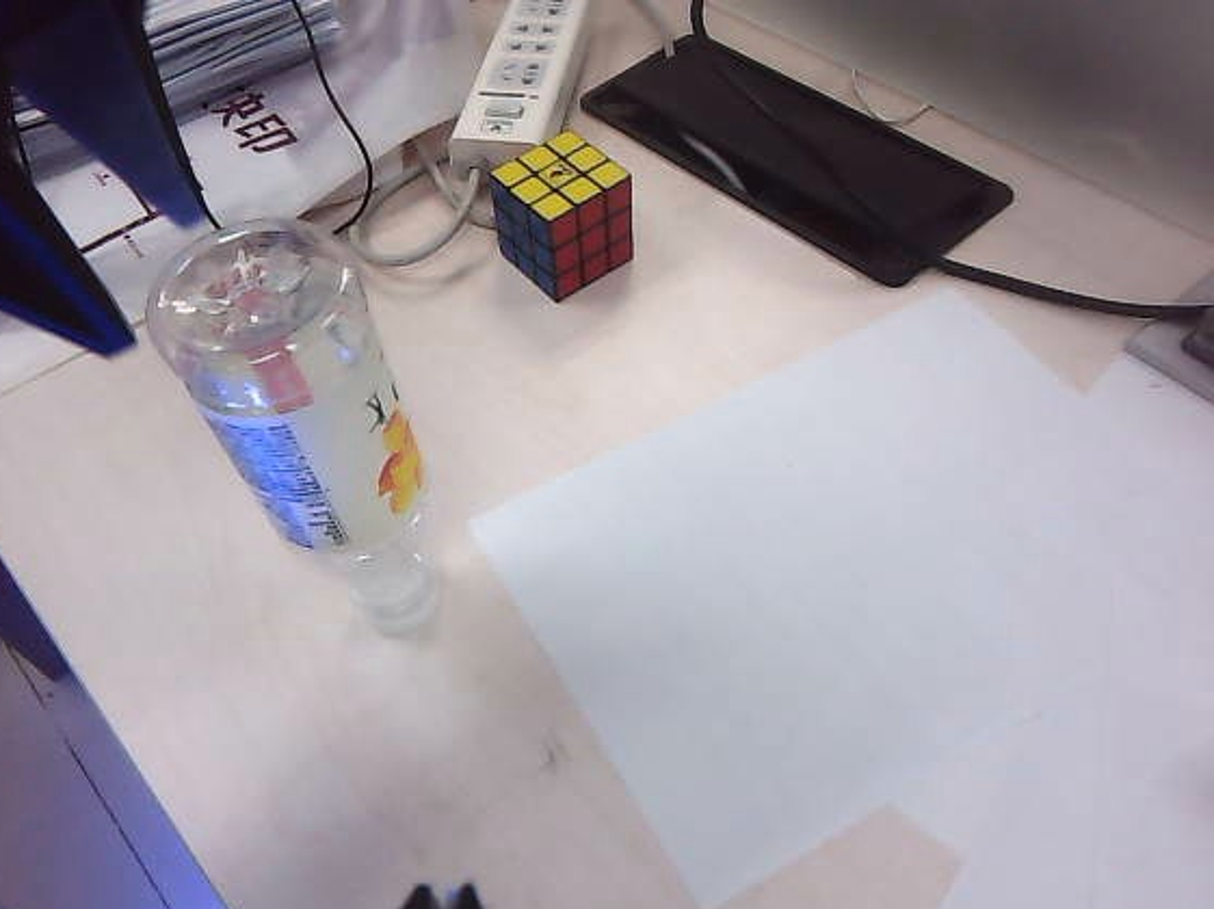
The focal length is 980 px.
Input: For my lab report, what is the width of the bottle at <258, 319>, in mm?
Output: 60
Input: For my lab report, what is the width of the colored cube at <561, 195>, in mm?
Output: 89
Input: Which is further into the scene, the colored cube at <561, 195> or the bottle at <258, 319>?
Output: colored cube
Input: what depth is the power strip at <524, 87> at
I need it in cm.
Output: 62.1
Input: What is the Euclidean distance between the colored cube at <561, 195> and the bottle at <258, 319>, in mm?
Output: 285
